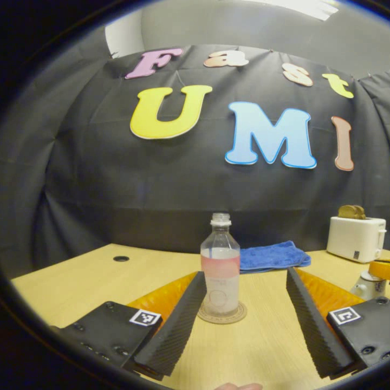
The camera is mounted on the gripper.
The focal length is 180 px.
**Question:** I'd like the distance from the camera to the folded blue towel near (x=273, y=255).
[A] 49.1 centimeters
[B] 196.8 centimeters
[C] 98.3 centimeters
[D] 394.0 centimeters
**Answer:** A

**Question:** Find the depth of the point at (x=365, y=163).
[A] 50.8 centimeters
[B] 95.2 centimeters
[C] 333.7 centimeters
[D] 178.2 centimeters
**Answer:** A

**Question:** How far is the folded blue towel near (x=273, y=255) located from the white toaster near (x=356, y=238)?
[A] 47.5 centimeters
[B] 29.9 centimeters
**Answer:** B

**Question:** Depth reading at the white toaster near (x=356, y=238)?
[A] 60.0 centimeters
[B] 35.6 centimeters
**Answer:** B

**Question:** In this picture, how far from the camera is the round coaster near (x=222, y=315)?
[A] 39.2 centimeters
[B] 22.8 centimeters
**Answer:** B

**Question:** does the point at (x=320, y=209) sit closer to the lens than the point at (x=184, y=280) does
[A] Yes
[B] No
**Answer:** B

